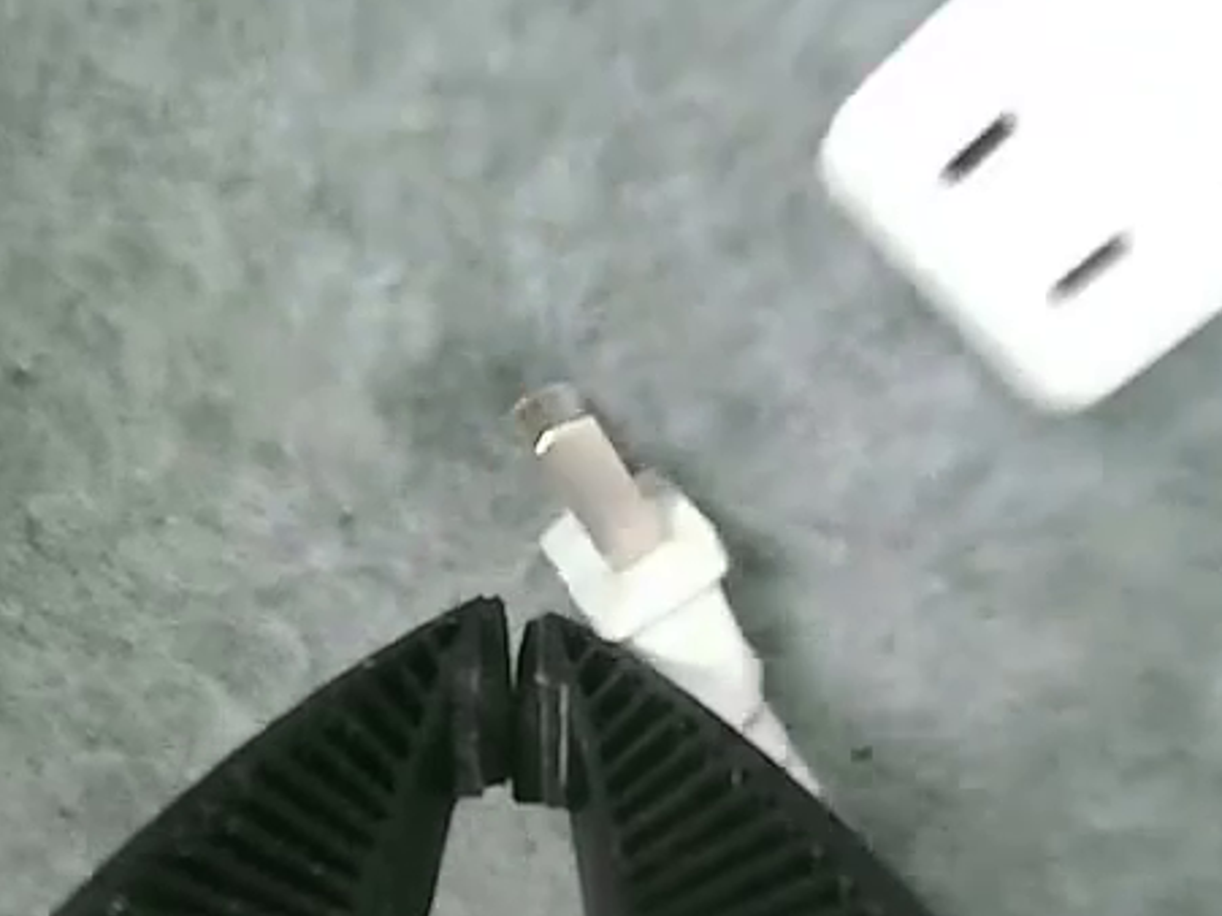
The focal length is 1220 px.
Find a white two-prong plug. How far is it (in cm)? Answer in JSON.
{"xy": [638, 556], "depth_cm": 12.0}
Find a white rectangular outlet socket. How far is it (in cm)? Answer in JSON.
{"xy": [1180, 77], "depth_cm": 8.8}
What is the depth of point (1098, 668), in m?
0.13
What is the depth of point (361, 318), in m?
0.14
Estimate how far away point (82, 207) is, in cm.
13.9
